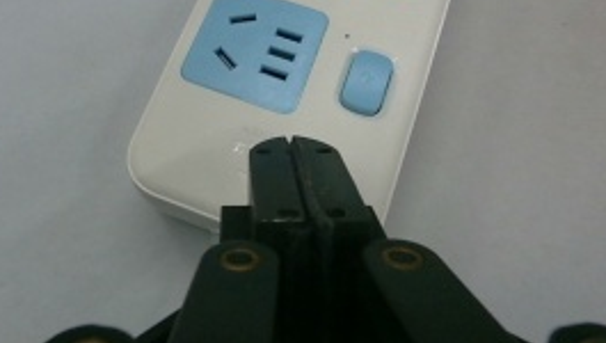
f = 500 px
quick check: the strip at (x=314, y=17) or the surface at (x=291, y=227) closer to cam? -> surface at (x=291, y=227)
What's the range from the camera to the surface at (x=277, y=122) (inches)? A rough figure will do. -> 5
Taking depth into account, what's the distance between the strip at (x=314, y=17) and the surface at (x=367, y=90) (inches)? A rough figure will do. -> 1
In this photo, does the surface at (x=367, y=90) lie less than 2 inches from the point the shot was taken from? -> No.
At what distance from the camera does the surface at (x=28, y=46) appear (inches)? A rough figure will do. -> 7
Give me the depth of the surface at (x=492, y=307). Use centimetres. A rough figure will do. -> 16
